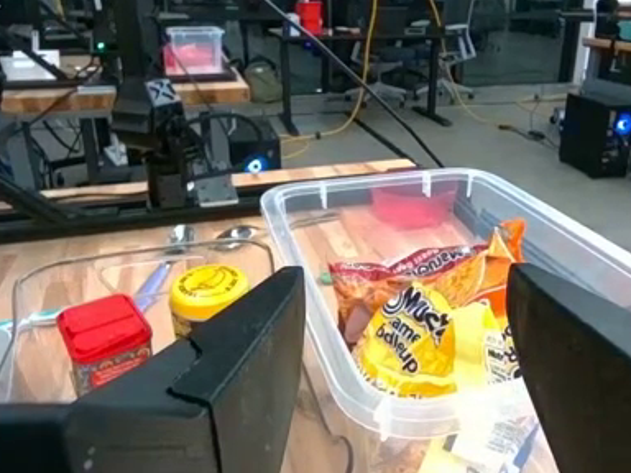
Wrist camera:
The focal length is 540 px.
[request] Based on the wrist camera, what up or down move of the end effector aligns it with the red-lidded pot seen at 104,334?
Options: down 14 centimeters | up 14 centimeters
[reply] down 14 centimeters
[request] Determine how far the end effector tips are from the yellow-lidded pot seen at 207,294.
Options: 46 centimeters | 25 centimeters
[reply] 25 centimeters
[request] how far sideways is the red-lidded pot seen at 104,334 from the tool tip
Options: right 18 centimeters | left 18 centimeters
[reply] left 18 centimeters
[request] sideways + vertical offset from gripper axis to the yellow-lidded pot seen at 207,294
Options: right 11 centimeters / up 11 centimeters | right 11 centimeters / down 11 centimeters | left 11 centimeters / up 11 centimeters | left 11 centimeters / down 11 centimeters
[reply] left 11 centimeters / down 11 centimeters
